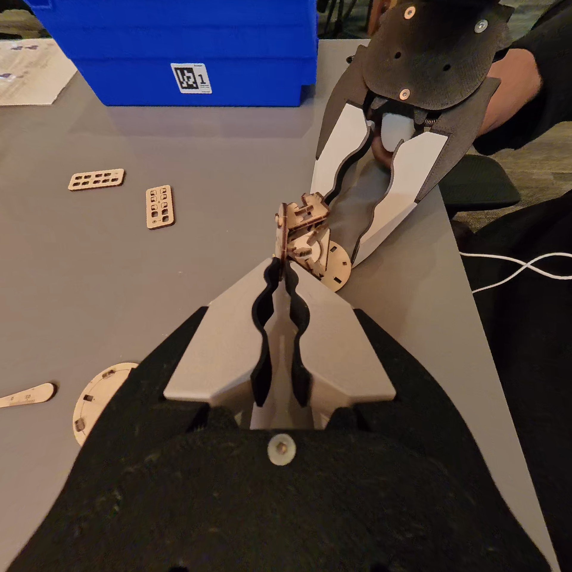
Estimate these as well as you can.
Looking through the camera, the spot at pixel (494, 505) is about 0.046m away.
Checking the spot at pixel (108, 363) against the spot at pixel (52, 276), the farther from the camera turns out to be the spot at pixel (52, 276).
Along the camera's viewing axis, the spot at pixel (38, 144) is 0.288m out.
Looking at the spot at pixel (288, 104) and the spot at pixel (517, 175), what sits nearer the lens is the spot at pixel (288, 104).
The segment joining the spot at pixel (108, 363) and the spot at pixel (288, 104) has a length of 0.345m.
Measured in 3D, the distance from the spot at pixel (38, 144) to the spot at pixel (52, 276) is 0.208m.
